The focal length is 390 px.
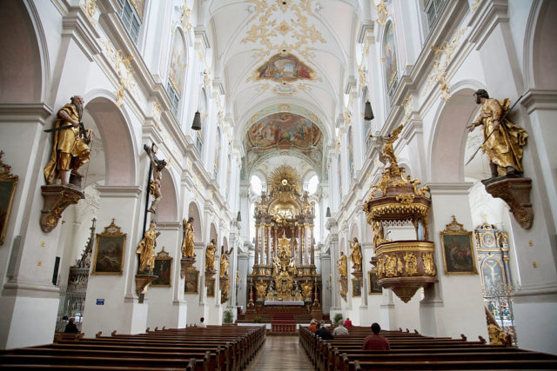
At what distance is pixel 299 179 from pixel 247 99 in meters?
11.3

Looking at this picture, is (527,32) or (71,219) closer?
(527,32)

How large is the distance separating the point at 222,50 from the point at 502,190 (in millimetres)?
15344

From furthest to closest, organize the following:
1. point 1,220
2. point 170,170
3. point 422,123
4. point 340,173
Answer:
point 340,173 > point 170,170 > point 422,123 > point 1,220

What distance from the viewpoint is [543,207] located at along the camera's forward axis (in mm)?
4516

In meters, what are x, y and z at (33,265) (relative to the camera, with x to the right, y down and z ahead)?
(-3.15, 1.03, 4.97)

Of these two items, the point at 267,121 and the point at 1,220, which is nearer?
the point at 1,220

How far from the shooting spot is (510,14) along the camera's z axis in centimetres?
529

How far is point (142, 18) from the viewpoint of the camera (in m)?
9.57

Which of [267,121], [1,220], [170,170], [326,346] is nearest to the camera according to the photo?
[1,220]

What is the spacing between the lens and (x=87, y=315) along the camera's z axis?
7.98m

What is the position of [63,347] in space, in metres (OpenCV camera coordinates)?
(-2.73, 2.06, 4.92)

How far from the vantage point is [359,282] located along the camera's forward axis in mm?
15680

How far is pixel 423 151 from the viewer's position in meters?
8.55

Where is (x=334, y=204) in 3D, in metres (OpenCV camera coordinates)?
(3.45, 1.18, 23.78)

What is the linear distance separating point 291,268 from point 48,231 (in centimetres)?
2372

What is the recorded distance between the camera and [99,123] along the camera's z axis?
27.5 ft

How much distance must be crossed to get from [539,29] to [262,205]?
2648 cm

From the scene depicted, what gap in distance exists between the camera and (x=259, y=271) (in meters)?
27.9

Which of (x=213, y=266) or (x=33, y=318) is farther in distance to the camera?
(x=213, y=266)

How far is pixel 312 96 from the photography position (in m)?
23.5

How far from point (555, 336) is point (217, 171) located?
15.7 meters

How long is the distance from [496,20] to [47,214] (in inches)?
262
